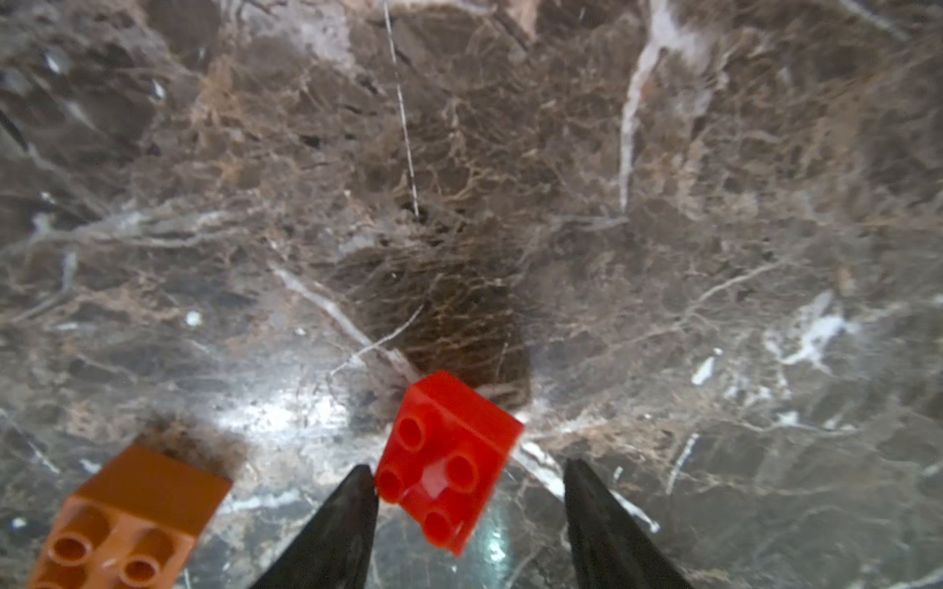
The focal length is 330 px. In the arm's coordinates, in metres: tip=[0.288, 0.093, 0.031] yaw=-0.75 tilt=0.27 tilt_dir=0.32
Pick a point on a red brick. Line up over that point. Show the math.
Red brick: pixel (449, 459)
Going straight down, the gripper lands at: (471, 482)
Error right in the image ≈ -0.007 m
Error up in the image ≈ 0.012 m
Image right, in the arm's axes = (cos(yaw), sin(yaw)) = (cos(-0.75), sin(-0.75)) = (0.732, -0.682)
Image up, in the arm's axes = (-sin(yaw), cos(yaw)) = (0.682, 0.732)
Move = error right × image right + error up × image up = -0.007 × (0.732, -0.682) + 0.012 × (0.682, 0.732) = (0.003, 0.014) m
Target = tip + move = (0.288, 0.093) + (0.003, 0.014) = (0.291, 0.107) m
Distance to move = √(0.003² + 0.014²) = 0.014 m
Already lined up (within 0.02 m)? 0.014 < 0.02, so yes
